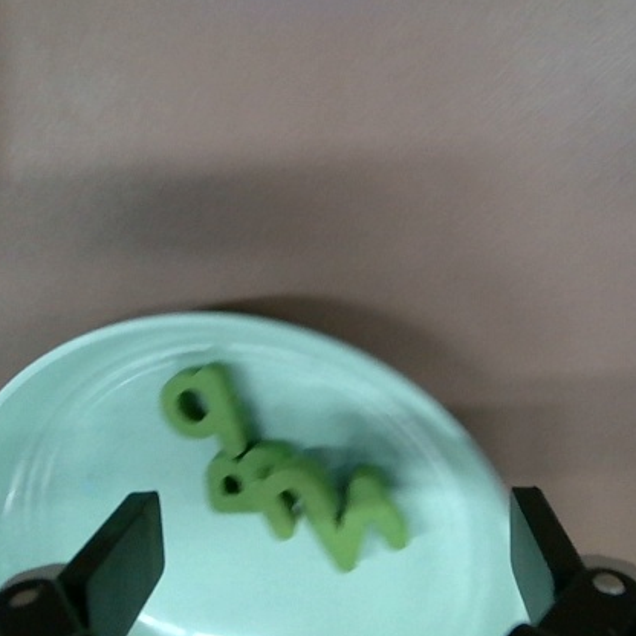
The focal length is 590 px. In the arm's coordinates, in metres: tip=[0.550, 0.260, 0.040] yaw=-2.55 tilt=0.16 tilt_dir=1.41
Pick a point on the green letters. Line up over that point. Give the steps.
Green letters: pixel (283, 482)
Spot straight below the gripper: (355, 432)
Offset right in the image ~ -0.023 m
Offset up in the image ~ -0.015 m
Image right, in the arm's axes = (cos(yaw), sin(yaw)) = (cos(-2.55), sin(-2.55)) = (-0.830, -0.558)
Image up, in the arm's axes = (-sin(yaw), cos(yaw)) = (0.558, -0.830)
Move = offset right * image right + offset up * image up = -0.023 * (-0.830, -0.558) + (-0.015) * (0.558, -0.830) = (0.011, 0.025) m
Target = tip + move = (0.550, 0.260) + (0.011, 0.025) = (0.561, 0.285) m
Distance to move = sqrt(0.011**2 + 0.025**2) = 0.027 m
Lined up before moving (within 0.02 m)? 0.027 >= 0.02, so no
